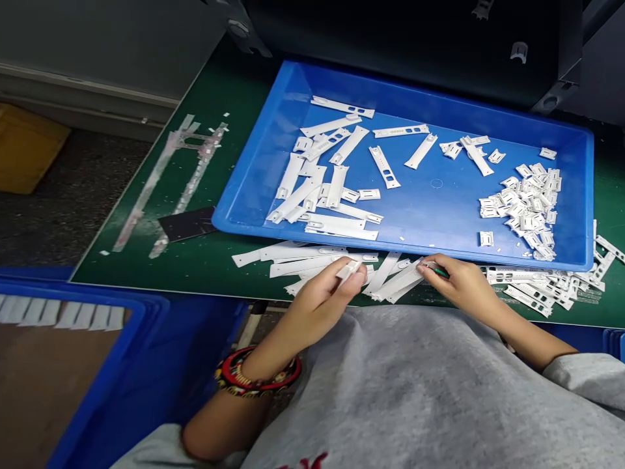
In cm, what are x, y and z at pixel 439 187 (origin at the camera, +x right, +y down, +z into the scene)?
(21.2, -11.7, 34.5)

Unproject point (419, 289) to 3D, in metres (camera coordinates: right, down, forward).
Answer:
(0.164, 0.127, 0.332)

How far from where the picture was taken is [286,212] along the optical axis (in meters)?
0.409

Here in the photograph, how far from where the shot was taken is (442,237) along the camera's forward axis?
0.327 metres

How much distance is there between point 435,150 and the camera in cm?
36.0

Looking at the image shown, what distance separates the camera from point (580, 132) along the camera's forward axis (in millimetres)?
217

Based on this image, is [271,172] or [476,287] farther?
[271,172]

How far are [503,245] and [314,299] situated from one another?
1.094 feet

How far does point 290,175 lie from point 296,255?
177 millimetres

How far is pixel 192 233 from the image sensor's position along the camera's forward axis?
46.3 cm

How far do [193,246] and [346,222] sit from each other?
23.0cm

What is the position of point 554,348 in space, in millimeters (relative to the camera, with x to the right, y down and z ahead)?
(269, 191, 161)

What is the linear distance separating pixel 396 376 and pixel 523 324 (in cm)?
16.4

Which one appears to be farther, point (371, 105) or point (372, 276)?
point (371, 105)

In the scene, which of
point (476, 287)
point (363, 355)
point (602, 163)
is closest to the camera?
point (476, 287)

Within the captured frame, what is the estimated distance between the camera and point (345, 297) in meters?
0.207

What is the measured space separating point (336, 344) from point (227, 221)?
0.242 meters

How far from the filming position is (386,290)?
0.989ft

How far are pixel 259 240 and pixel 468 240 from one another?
34.6 centimetres

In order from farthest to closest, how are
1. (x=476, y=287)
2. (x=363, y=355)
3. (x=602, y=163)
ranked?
(x=602, y=163), (x=363, y=355), (x=476, y=287)

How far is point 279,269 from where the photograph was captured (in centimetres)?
40.0

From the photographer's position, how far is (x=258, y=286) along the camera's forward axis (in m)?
0.419

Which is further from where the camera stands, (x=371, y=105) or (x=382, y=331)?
(x=371, y=105)
